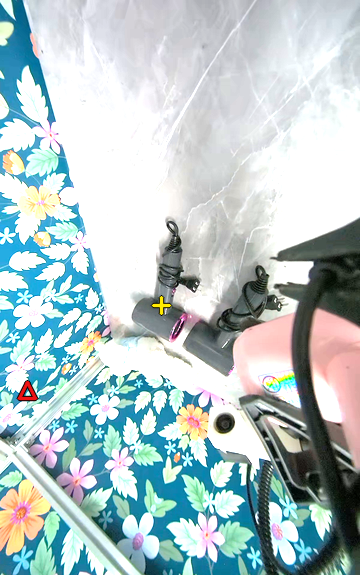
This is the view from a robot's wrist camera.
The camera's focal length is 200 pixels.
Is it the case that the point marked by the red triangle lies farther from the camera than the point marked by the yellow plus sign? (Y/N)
Y

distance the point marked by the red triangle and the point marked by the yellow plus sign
Approximately 442 millimeters

